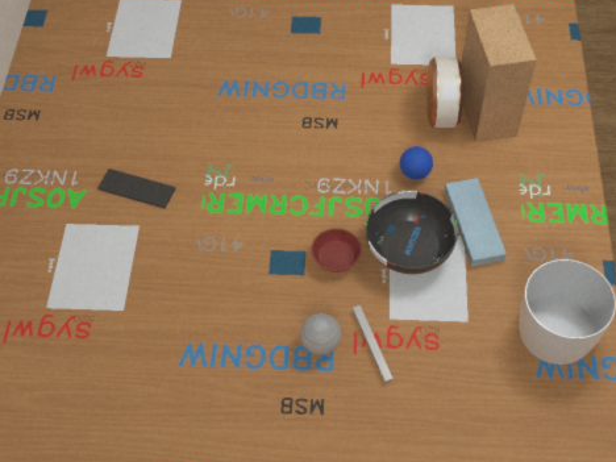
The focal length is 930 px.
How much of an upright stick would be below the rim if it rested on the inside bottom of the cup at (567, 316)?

0.07 meters

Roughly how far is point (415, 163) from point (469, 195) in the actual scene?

0.07 meters

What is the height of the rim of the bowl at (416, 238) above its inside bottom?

0.03 meters

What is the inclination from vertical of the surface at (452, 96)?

42°

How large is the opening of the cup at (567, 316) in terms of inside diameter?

0.09 meters

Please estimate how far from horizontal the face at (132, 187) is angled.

0°

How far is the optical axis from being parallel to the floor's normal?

33°

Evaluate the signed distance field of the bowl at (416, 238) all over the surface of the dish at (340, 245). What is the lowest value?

0.01 meters

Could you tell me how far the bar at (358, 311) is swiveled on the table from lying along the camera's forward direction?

17°

